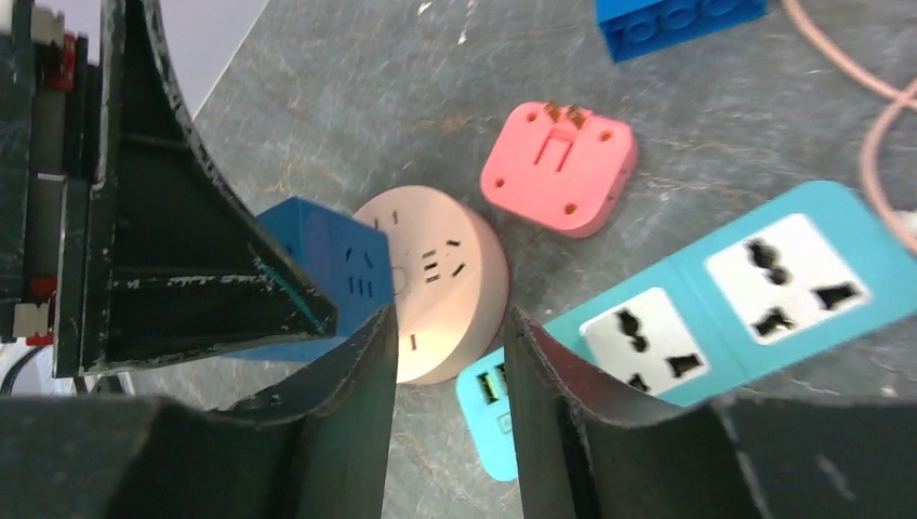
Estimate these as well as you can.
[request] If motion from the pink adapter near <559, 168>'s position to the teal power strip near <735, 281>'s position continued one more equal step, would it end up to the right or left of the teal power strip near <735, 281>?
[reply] right
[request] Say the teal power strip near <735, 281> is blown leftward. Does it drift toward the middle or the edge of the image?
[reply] the middle
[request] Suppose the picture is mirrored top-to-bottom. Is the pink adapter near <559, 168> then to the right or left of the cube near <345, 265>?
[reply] right
